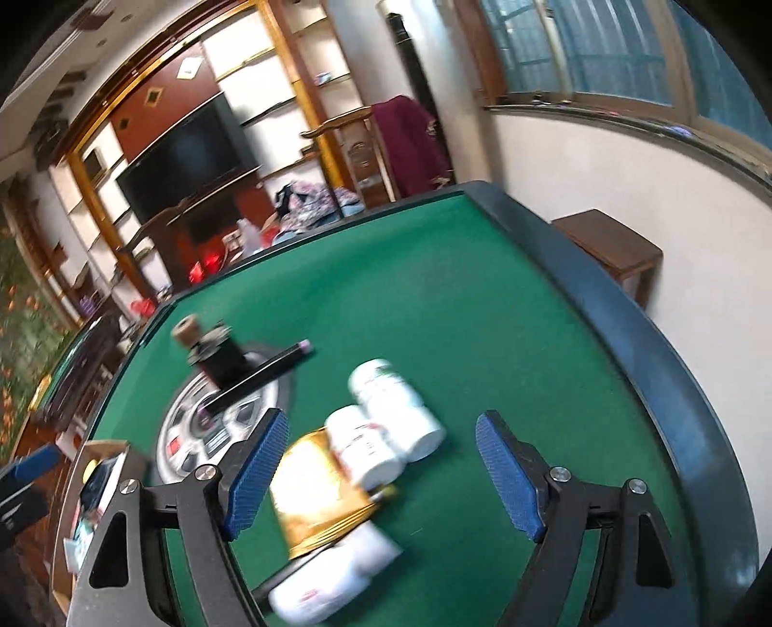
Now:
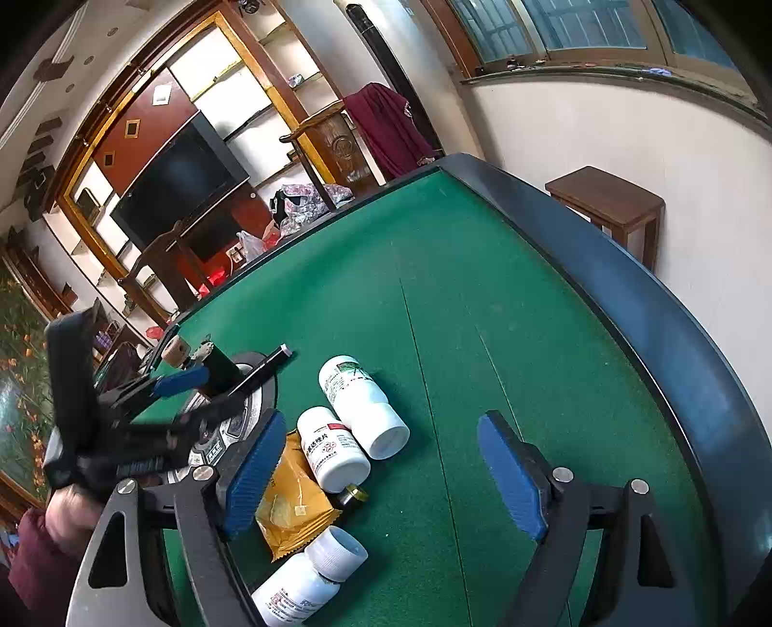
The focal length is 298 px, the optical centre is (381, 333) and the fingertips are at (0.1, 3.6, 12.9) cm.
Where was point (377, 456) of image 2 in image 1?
[412, 457]
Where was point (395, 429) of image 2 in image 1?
[433, 432]
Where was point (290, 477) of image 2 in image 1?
[319, 474]
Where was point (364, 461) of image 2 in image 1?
[398, 461]
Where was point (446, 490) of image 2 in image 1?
[473, 492]
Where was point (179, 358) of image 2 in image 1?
[193, 338]
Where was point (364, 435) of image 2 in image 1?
[401, 436]
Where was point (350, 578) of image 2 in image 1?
[381, 573]
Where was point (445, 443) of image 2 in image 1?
[471, 449]
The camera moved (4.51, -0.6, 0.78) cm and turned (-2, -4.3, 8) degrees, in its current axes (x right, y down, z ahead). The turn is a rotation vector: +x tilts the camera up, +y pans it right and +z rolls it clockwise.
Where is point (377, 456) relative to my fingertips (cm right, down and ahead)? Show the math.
Match in image 1: (412, 457)
Lens distortion: small
Without the rotation = (412, 457) rotated by (2, 4.3, -8) degrees = (450, 439)
Shift in x = 450 - 377 = 73 px
Pixels from centre = 450 - 381 = 69 px
Depth = (focal length * move right - pixels from centre * move ahead) / shift = (298 * 4.51 - 69 * 0.78) / 73 = (1343.98 - 53.82) / 73 = 1290.16 / 73 = 17.7 cm
Right of the camera ~ -0.2 cm
Down from the camera ~ 7.7 cm
From the fingertips = (right, down, depth) - fingertips = (-0.2, 7.7, 17.7) - (0.1, 3.6, 12.9) = (-0.3, 4.1, 4.8) cm
Between the fingers? no
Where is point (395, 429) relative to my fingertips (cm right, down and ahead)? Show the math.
Match in image 1: (433, 432)
Lens distortion: small
Without the rotation = (433, 432) rotated by (2, 4.3, -8) degrees = (468, 412)
Shift in x = 468 - 395 = 73 px
Pixels from centre = 468 - 381 = 87 px
Depth = (focal length * move right - pixels from centre * move ahead) / shift = (298 * 4.51 - 87 * 0.78) / 73 = (1343.98 - 67.86) / 73 = 1276.12 / 73 = 17.5 cm
Right of the camera ~ 0.9 cm
Down from the camera ~ 5.8 cm
From the fingertips = (right, down, depth) - fingertips = (0.9, 5.8, 17.5) - (0.1, 3.6, 12.9) = (0.8, 2.2, 4.6) cm
Between the fingers? no
